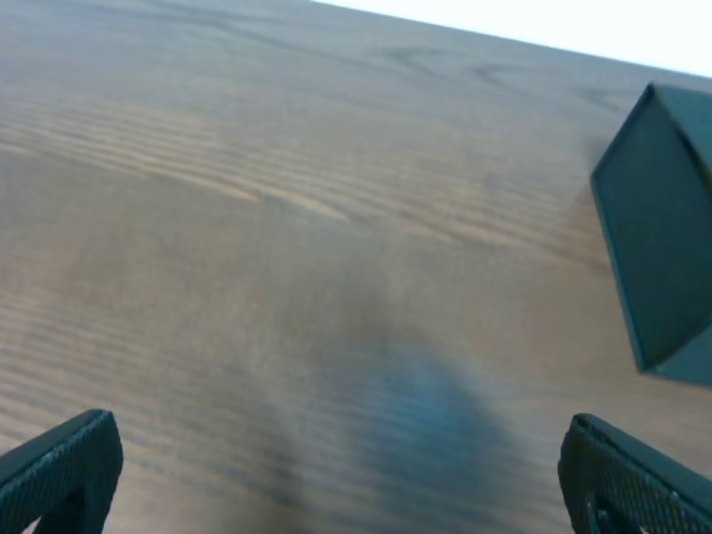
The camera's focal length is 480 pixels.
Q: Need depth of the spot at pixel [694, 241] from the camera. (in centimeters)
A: 24.9 centimeters
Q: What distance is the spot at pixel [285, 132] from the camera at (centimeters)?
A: 37.2 centimeters
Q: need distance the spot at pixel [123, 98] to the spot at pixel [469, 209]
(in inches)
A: 11.1 inches
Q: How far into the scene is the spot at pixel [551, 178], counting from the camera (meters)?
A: 0.380 meters
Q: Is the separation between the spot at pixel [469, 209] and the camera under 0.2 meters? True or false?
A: false
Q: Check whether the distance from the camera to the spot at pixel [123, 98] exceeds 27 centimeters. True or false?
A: true
